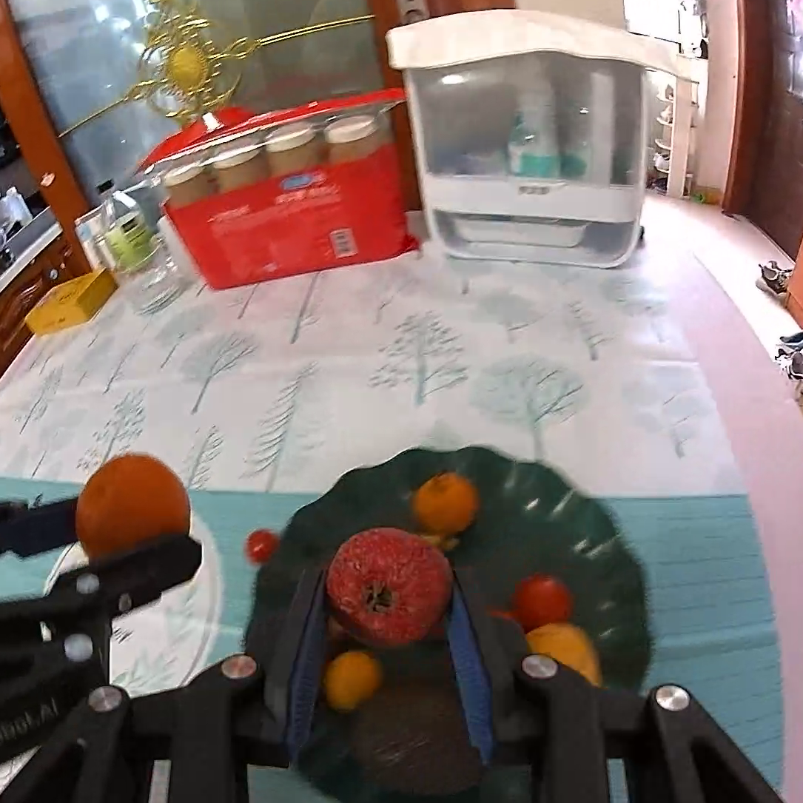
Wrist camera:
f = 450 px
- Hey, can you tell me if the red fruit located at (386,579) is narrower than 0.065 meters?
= yes
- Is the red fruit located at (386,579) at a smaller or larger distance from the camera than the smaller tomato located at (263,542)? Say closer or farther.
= closer
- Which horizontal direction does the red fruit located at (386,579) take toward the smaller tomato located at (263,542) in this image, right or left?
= left
